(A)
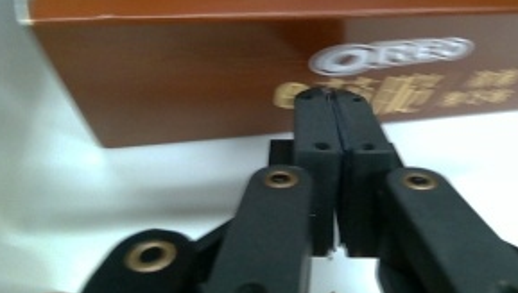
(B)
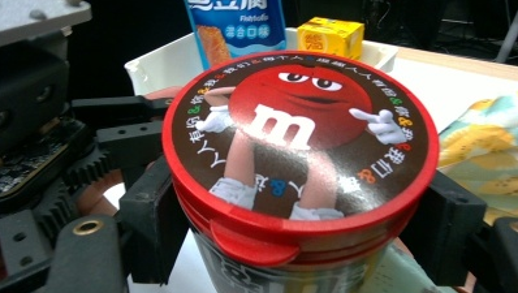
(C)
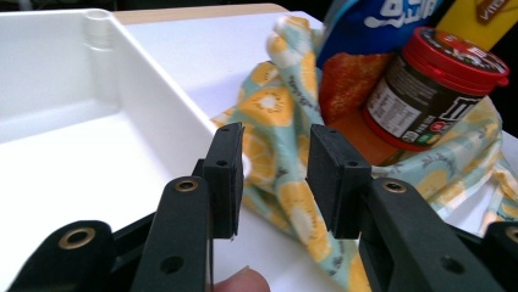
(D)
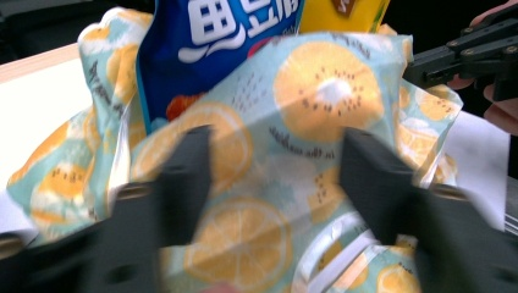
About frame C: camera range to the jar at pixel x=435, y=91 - 16.9 centimetres.
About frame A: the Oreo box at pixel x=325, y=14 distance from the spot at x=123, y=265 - 7.5 centimetres.
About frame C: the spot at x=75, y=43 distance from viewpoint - 20.8 centimetres.
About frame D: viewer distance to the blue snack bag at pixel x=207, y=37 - 12.9 centimetres.
